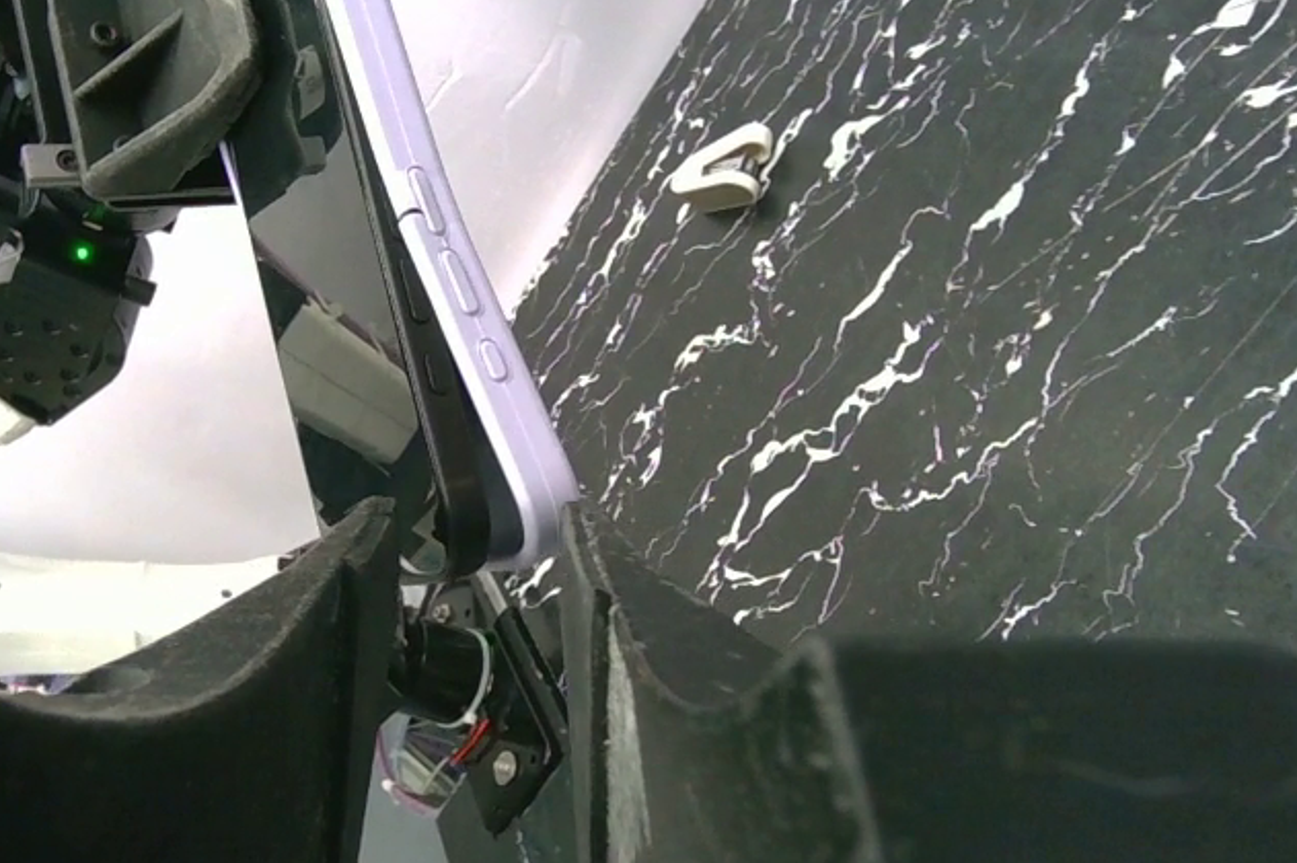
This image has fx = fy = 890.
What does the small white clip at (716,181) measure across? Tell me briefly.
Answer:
Just about 6.0 cm.
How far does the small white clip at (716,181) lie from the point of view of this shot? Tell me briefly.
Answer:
Looks like 56.0 cm.
